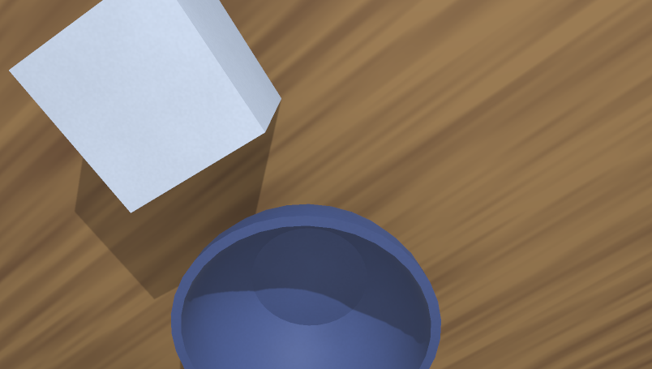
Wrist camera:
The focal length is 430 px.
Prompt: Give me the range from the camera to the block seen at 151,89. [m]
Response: About 0.095 m from the camera.

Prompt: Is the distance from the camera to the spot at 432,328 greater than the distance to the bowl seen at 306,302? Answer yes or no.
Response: no

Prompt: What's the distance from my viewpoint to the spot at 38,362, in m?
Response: The depth is 0.177 m.

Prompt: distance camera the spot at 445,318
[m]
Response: Roughly 0.169 m.

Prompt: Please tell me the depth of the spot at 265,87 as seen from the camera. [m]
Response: I'd estimate 0.122 m.

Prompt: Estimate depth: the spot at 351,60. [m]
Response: It's 0.131 m away.

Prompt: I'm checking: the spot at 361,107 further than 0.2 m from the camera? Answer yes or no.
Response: no

